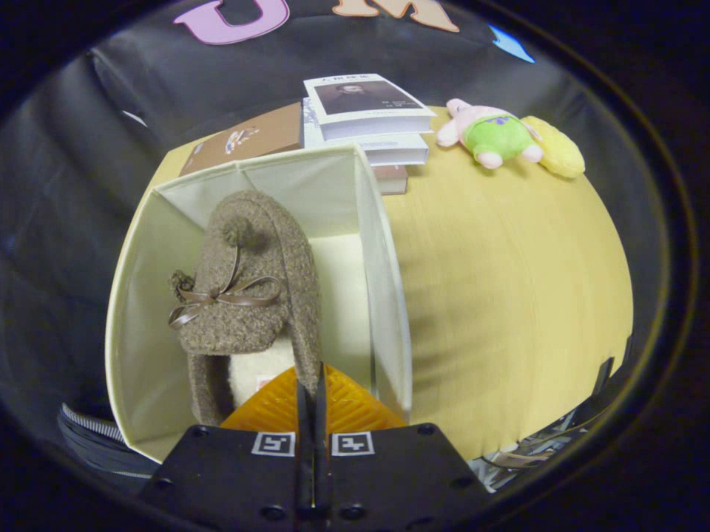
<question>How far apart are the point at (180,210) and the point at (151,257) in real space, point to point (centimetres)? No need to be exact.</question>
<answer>7 centimetres.</answer>
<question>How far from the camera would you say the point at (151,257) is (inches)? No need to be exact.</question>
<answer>6 inches.</answer>
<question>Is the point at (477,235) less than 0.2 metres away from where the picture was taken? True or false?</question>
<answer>False.</answer>
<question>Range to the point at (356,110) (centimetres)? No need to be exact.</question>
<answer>28 centimetres.</answer>
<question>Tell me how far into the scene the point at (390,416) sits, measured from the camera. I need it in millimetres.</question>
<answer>85 millimetres.</answer>
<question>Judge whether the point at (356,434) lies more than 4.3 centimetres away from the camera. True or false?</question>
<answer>True.</answer>
